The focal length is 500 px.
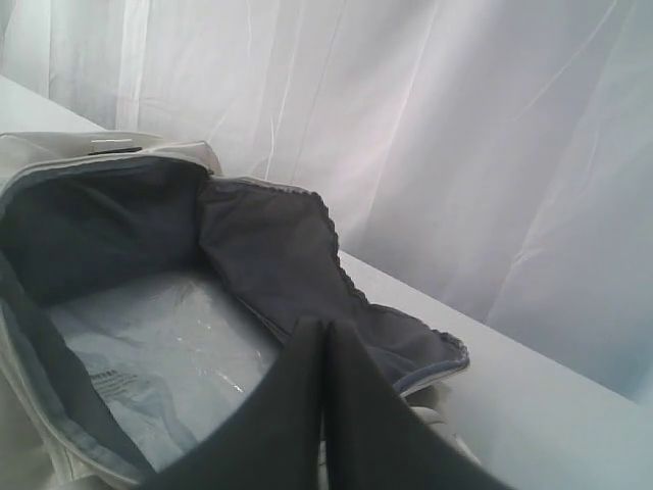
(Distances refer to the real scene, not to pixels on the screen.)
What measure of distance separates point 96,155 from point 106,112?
697 millimetres

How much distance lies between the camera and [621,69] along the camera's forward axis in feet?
2.09

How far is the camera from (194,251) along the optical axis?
0.53 meters

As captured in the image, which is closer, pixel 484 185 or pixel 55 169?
pixel 55 169

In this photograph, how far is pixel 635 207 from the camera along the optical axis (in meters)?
0.68

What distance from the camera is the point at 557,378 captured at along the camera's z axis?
0.69 meters

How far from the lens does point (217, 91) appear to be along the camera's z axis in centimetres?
93.1

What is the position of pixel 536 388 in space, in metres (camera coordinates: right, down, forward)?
(0.271, 0.213, 0.654)

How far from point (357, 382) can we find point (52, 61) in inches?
48.83

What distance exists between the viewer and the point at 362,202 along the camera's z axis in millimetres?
867

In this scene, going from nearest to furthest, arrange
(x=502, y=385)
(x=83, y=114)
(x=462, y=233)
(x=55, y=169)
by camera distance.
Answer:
1. (x=55, y=169)
2. (x=502, y=385)
3. (x=462, y=233)
4. (x=83, y=114)

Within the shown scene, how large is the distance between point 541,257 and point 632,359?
200mm

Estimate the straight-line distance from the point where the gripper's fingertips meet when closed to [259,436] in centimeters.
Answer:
5.1

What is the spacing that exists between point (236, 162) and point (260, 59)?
0.20 m

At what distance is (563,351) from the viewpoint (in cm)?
79.2

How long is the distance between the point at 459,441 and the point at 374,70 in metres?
0.59

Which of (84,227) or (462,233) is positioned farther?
(462,233)

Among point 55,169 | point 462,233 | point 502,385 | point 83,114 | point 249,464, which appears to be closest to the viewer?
point 249,464

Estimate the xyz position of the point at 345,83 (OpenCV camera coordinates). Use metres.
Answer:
(0.031, -0.226, 0.813)

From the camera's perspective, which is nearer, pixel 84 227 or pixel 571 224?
pixel 84 227

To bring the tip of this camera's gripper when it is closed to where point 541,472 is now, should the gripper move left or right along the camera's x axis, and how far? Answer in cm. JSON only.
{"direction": "right", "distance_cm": 22.4}

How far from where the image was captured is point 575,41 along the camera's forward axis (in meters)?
0.65

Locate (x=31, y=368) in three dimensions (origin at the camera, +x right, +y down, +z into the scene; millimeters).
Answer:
(-171, 84, 295)

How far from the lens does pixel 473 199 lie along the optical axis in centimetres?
77.4

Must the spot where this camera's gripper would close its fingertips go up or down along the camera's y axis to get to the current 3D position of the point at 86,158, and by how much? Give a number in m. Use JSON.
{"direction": "up", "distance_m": 0.088}

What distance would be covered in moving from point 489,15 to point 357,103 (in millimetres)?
229

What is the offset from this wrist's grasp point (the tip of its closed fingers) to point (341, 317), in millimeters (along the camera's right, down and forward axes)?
(17, 68, 411)
